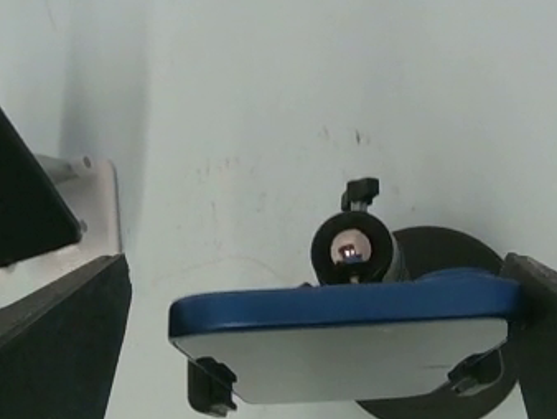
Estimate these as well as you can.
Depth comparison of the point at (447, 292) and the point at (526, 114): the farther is the point at (526, 114).
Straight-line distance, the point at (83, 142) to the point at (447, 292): 42.5 cm.
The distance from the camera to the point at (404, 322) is 11.5 cm.
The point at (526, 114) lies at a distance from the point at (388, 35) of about 11.1 cm.
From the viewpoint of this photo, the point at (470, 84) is 40.1 cm away.
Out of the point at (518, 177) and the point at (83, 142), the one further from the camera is the point at (83, 142).
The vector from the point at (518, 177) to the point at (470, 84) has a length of 7.0 cm.
